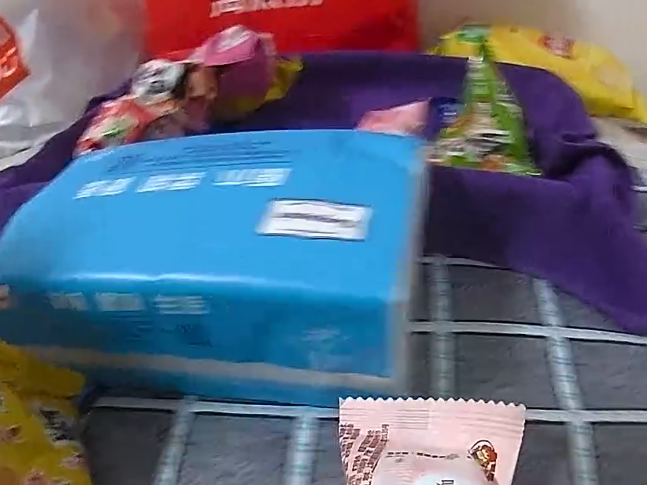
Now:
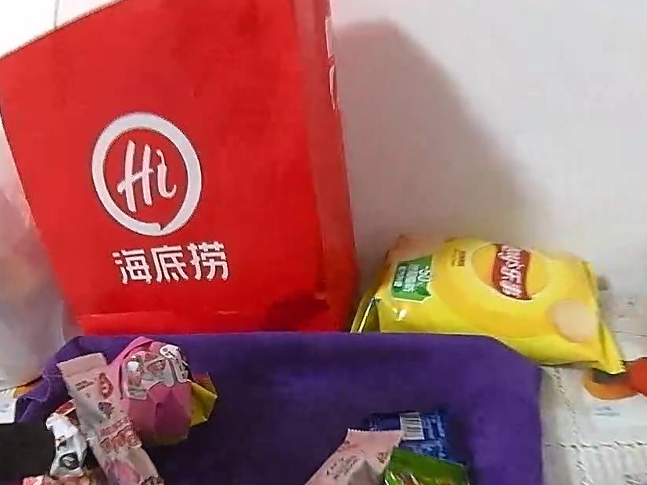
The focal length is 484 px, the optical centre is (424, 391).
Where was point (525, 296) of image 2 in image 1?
[571, 57]
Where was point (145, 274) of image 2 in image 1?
[240, 5]
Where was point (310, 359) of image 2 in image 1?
[383, 70]
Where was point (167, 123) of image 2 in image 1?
out of view
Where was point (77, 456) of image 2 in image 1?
[166, 83]
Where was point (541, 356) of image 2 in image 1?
[586, 95]
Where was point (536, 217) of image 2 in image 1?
[578, 23]
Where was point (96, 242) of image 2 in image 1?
out of view
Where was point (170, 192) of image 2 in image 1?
out of view
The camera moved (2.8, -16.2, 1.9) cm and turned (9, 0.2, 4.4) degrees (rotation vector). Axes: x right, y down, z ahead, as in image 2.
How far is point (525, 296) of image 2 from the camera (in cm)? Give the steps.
In image 1: (571, 57)
Lens distortion: too large to triangulate
Depth by eye ~ 33.3 cm
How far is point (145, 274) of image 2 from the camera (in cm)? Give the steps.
In image 1: (240, 5)
Lens distortion: too large to triangulate
Depth by eye ~ 28.6 cm
